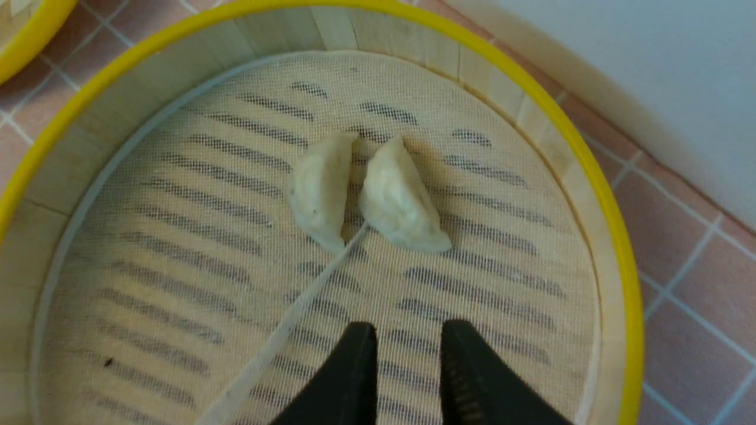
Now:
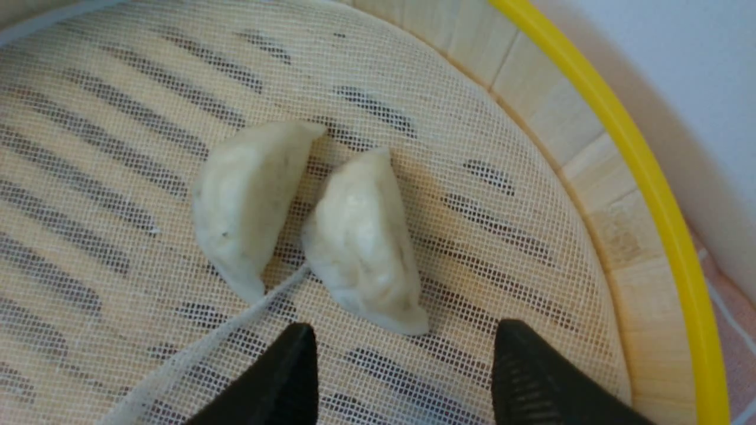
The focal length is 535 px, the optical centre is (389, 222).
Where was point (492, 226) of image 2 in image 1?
[477, 169]
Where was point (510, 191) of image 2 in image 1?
[484, 144]
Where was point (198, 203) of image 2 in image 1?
[293, 198]
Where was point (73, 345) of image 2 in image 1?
[239, 303]
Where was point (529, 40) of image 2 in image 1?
[469, 47]
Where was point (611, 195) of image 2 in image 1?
[546, 130]
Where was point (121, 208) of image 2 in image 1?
[246, 214]
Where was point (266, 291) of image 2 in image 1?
[345, 245]
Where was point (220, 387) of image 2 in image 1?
[332, 304]
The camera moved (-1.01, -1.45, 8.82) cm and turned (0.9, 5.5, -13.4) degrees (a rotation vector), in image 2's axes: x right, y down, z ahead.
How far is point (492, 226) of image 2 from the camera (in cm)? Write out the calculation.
Match in image 1: (477, 169)
Lens distortion: small
Without the rotation = (477, 169) rotated by (-0.9, -5.5, 13.4) degrees = (434, 194)
Disparity in x = 434 - 492 = -58 px
Pixels from centre = 434 - 389 = 45 px
Depth = (focal length × move right - pixels from centre × move ahead) / disparity = (535 × (-1.01) - 45 × 8.82) / (-58) = (-540.35 - 396.9) / (-58) = -937.25 / (-58) = 16.2 cm
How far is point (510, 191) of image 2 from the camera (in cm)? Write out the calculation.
Match in image 1: (484, 144)
Lens distortion: small
Without the rotation = (484, 144) rotated by (-0.9, -5.5, 13.4) degrees = (446, 171)
Disparity in x = 446 - 510 = -64 px
Pixels from centre = 446 - 389 = 57 px
Depth = (focal length × move right - pixels from centre × move ahead) / disparity = (535 × (-1.01) - 57 × 8.82) / (-64) = (-540.35 - 502.74) / (-64) = -1043.09 / (-64) = 16.3 cm
